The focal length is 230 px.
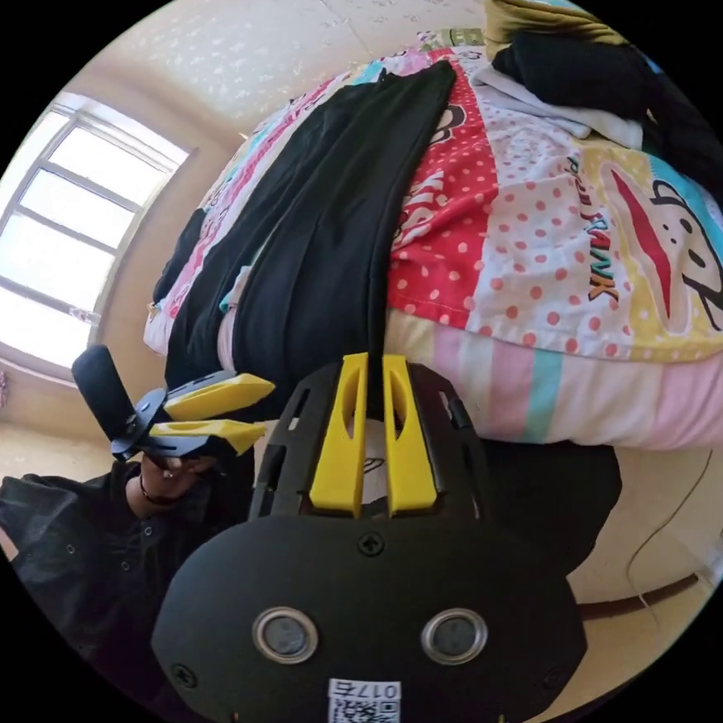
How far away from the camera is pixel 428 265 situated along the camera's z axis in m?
0.155

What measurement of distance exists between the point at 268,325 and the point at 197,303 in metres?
0.253

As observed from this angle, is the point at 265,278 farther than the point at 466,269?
Yes

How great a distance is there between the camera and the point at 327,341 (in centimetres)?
19.5

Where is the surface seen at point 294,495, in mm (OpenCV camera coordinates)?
(-20, 39, 59)

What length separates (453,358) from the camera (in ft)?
0.486

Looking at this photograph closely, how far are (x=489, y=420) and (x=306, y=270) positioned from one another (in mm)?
212

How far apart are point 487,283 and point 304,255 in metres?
0.182

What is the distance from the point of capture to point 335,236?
0.710ft

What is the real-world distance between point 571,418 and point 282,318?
258mm

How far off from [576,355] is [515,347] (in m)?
0.041

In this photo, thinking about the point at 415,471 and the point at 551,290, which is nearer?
the point at 415,471

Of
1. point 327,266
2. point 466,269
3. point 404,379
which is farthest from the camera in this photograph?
point 327,266

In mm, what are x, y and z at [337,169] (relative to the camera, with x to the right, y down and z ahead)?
(-36, -262, 254)

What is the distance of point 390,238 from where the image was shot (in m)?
0.176

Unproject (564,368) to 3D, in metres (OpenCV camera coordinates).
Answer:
(0.127, 0.004, 0.111)

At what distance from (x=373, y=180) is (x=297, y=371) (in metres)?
0.232

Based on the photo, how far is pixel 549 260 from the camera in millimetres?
115

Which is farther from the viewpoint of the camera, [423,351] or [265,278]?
[265,278]

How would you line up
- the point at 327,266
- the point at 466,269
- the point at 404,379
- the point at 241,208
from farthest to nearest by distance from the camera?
the point at 241,208, the point at 327,266, the point at 466,269, the point at 404,379

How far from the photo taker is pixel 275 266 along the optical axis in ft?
0.825

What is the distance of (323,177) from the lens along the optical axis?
25.7cm

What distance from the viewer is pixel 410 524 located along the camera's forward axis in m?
0.047
